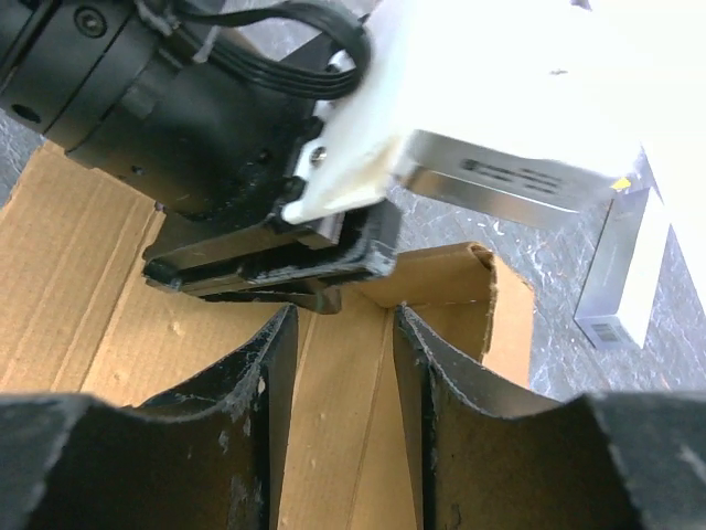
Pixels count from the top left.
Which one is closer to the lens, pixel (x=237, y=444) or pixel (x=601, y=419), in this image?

Pixel (x=601, y=419)

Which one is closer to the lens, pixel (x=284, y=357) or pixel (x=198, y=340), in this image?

Pixel (x=284, y=357)

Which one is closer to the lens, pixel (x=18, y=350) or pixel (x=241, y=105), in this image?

Pixel (x=241, y=105)

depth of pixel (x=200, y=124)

109 mm

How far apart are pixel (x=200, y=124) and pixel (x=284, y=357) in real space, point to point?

65 mm

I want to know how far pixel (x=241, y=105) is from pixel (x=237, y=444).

84 mm

